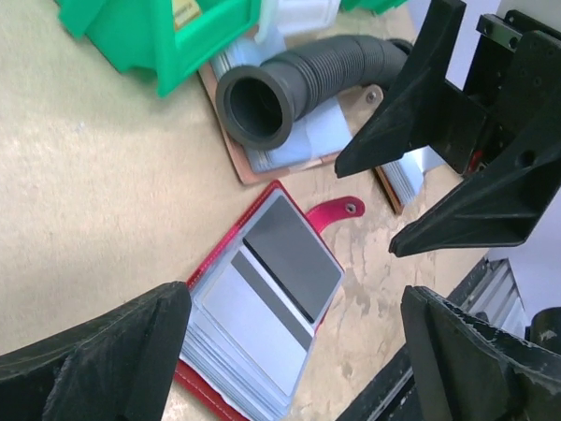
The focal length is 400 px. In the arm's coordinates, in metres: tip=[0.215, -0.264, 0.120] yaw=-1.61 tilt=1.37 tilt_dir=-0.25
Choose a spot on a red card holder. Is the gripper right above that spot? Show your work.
Red card holder: pixel (343, 208)
Going straight down, the gripper lands at: (149, 331)
Gap right in the picture ≈ 0.161 m
Gap up in the picture ≈ 0.135 m
Picture right, in the arm's axes = (cos(yaw), sin(yaw)) = (cos(-1.61), sin(-1.61)) = (-0.039, -0.999)
Picture up, in the arm's axes = (-sin(yaw), cos(yaw)) = (0.999, -0.039)
Move = gap right · picture right + gap up · picture up = 0.161 · (-0.039, -0.999) + 0.135 · (0.999, -0.039) = (0.129, -0.166) m
Goal = tip + move = (0.215, -0.264) + (0.129, -0.166) = (0.344, -0.430) m
Distance to move = √(0.129² + (-0.166)²) = 0.210 m
Lined up (within 0.02 m)? 0.210 ≥ 0.02, so no
